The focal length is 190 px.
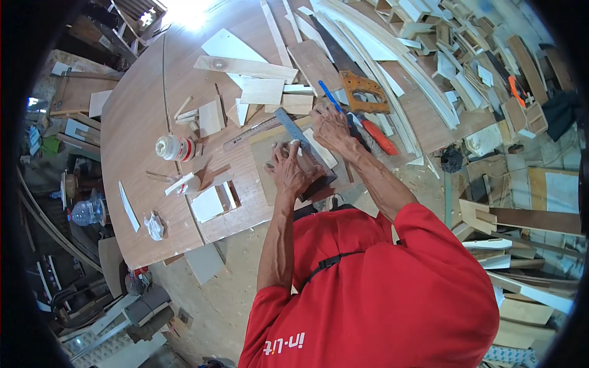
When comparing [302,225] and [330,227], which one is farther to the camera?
[302,225]

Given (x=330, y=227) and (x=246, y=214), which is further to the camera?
(x=246, y=214)

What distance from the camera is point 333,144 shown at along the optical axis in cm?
40.6

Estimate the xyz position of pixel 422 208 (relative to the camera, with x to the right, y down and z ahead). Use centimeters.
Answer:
(21.1, 3.3, 29.2)

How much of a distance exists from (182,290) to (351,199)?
192.3 centimetres

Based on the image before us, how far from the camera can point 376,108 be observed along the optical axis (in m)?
0.44

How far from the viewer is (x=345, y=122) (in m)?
0.42

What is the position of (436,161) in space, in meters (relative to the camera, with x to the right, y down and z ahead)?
(1.012, -0.226, 1.183)

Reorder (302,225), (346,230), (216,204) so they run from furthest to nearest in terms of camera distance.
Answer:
(302,225) > (216,204) > (346,230)

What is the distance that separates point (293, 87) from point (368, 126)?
240 millimetres

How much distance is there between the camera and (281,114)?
0.50 m

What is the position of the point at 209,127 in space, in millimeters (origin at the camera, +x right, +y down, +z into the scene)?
(-318, -211, 547)

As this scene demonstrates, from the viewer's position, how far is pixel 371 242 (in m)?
0.40

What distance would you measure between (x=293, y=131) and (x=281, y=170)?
0.417 ft

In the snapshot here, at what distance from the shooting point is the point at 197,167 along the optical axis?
56.5cm

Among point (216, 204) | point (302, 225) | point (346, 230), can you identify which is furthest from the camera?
point (302, 225)

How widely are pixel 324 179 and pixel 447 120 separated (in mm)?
454

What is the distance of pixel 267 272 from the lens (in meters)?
0.35

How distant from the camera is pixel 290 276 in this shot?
0.37 metres

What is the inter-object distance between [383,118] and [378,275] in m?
0.41

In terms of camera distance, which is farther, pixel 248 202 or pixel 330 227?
pixel 248 202

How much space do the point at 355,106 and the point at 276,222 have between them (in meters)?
0.35

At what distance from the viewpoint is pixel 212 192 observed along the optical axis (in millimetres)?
510
